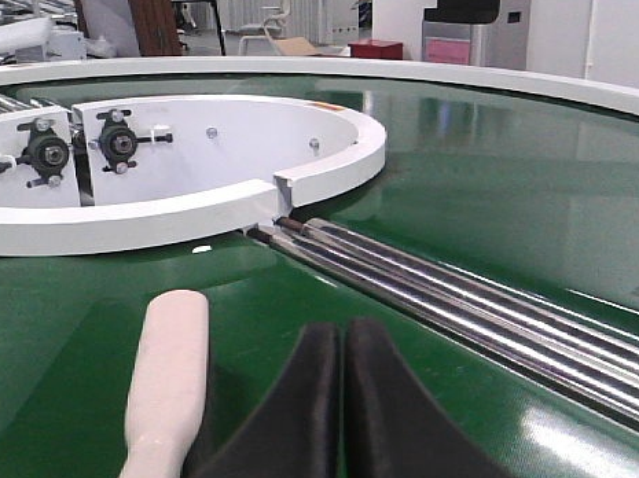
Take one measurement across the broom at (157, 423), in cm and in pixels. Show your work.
Actual size ≈ 3.7 cm
Edge pixels: (124, 415), (198, 433)
Size in the image = √((198 − 124)² + (433 − 415)²) = 76 px
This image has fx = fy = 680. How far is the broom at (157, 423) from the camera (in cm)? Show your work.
Depth = focal length × actual size / size in the image = 680 × 3.7 / 76 = 33.1 cm
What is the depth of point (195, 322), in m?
0.40
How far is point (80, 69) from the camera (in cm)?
157.0
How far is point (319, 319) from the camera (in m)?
0.51
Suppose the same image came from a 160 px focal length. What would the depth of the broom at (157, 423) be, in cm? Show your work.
Depth = focal length × actual size / size in the image = 160 × 3.7 / 76 = 7.8 cm
